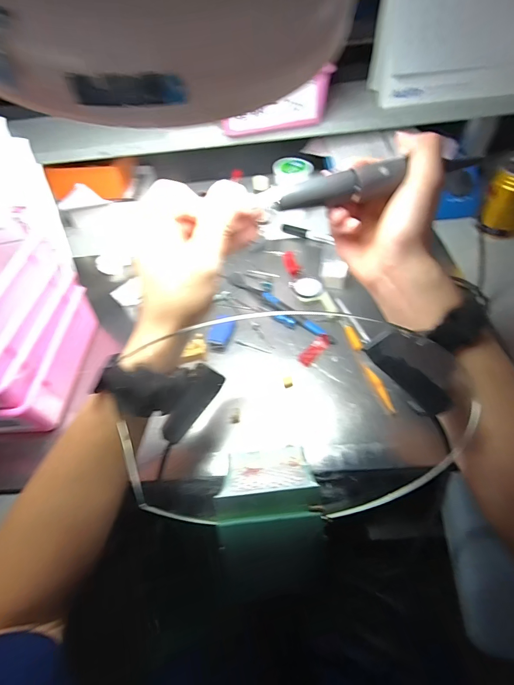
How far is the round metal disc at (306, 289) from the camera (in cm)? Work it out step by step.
Edge pixels: (291, 287), (323, 287)
Actual size ≈ 4.3 cm
Apparent size = 323 − 291 = 32 px
Focal length ≈ 340 px
Depth = focal length × actual size ÷ apparent size = 340 × 4.3 ÷ 32 = 45.7 cm
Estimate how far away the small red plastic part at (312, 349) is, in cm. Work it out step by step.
Edge pixels: (301, 364), (328, 336)
Actual size ≈ 4.5 cm
Apparent size = √((328 − 301)² + (364 − 336)²) = 39 px
Depth = focal length × actual size ÷ apparent size = 340 × 4.5 ÷ 39 = 39.2 cm
